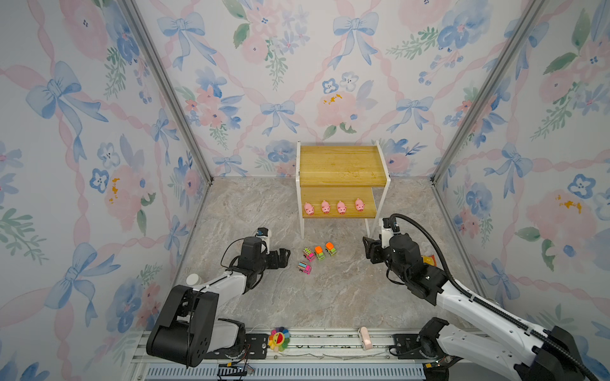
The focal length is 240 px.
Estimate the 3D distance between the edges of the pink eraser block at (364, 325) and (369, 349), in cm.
7.2
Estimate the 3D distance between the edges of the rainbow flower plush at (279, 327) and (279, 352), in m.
0.07
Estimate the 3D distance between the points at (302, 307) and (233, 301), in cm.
24.6
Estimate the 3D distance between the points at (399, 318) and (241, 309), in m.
0.55
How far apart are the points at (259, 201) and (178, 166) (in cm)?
37.3
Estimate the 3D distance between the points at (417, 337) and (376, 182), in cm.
51.9
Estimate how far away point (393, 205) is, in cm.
112.2
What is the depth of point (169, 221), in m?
0.92
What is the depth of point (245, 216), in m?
1.08
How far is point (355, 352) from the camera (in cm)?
74.9
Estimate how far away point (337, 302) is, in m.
0.85
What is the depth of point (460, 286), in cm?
52.7
